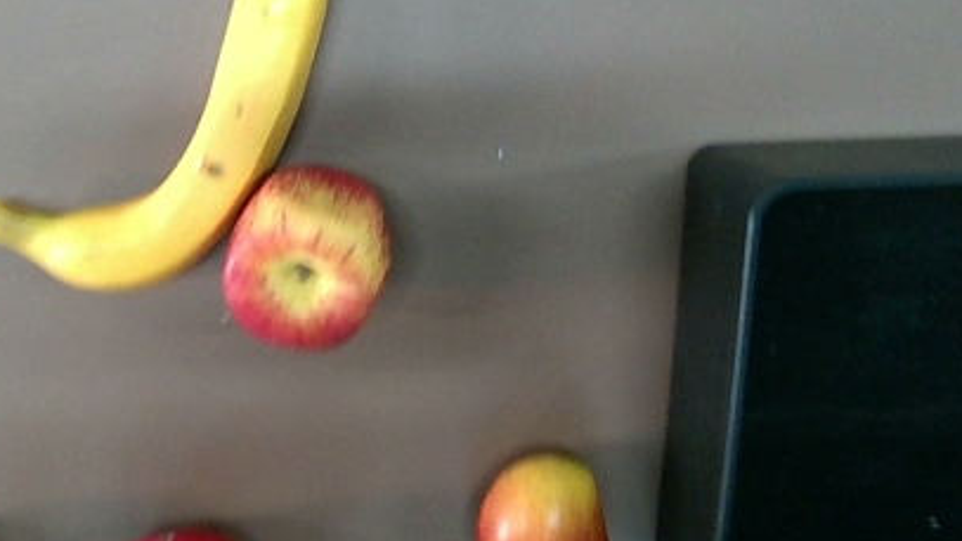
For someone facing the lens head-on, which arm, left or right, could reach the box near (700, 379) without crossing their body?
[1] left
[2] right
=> [1]
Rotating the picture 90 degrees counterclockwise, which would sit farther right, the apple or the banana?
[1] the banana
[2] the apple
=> [2]
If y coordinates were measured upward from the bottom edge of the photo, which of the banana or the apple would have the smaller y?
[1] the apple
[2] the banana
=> [1]
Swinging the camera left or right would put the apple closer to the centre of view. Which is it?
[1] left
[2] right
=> [1]
